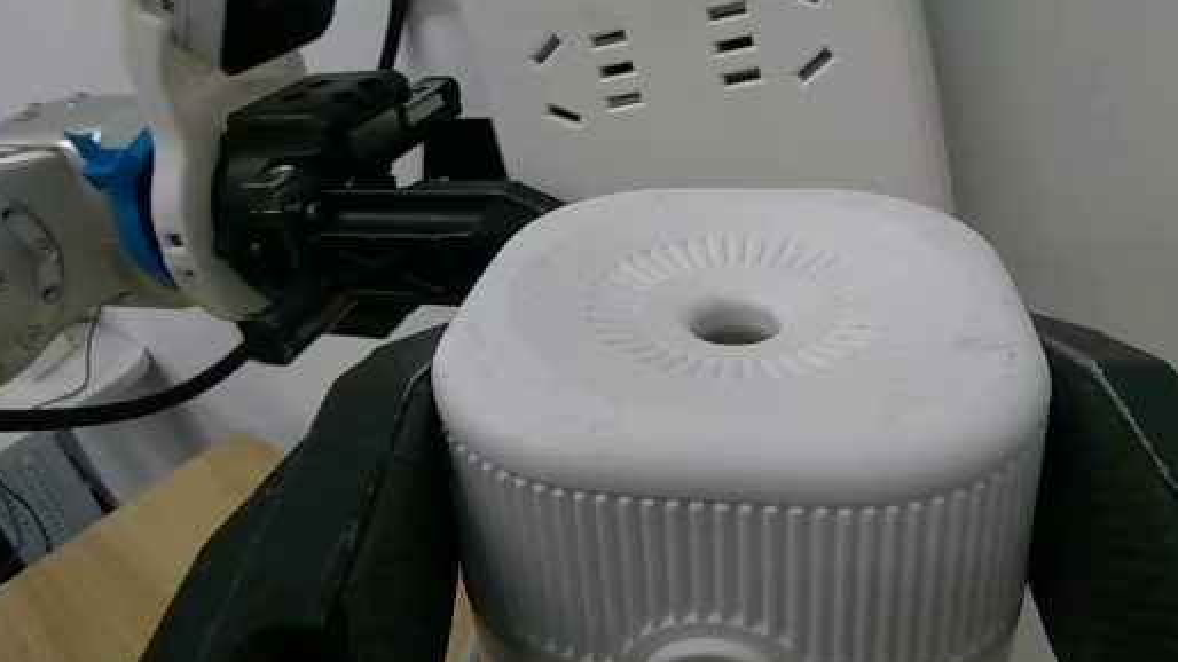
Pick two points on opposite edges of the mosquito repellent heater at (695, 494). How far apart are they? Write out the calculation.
Physical size ≈ 4.9 cm
Edges: (459, 494), (1034, 494)
Size in pixels = 1034 - 459 = 575 px
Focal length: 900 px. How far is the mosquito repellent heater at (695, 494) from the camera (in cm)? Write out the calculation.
Depth = focal length * physical size / size in pixels = 900 * 4.9 / 575 = 7.7 cm
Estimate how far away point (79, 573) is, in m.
0.57
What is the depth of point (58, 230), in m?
0.21
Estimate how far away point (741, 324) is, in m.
0.09
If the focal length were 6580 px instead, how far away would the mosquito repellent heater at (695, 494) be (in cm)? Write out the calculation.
Depth = focal length * physical size / size in pixels = 6580 * 4.9 / 575 = 56.1 cm
